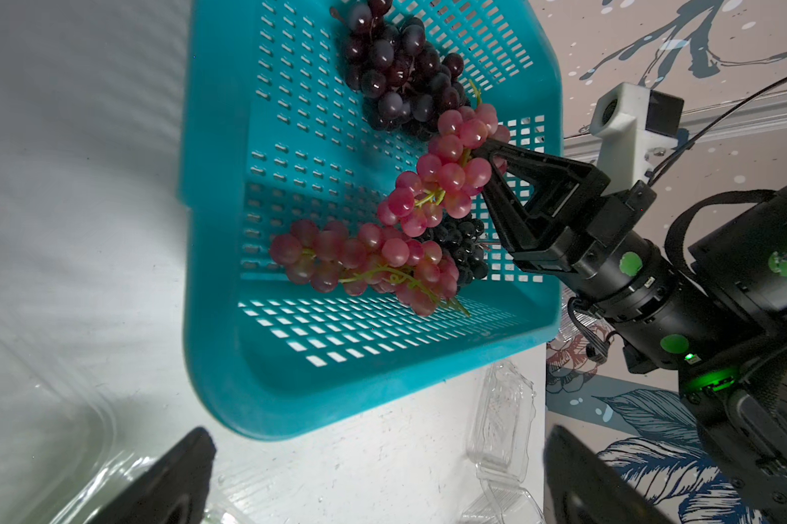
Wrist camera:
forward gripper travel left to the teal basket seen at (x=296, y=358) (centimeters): 3.7
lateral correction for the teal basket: left
